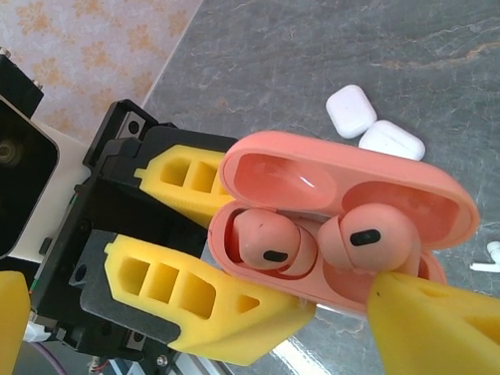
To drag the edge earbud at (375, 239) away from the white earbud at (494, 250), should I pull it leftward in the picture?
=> Yes.
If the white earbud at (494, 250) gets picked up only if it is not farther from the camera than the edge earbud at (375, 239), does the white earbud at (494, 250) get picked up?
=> No.
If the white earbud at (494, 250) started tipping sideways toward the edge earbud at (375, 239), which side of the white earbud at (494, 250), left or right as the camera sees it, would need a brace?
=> Left.
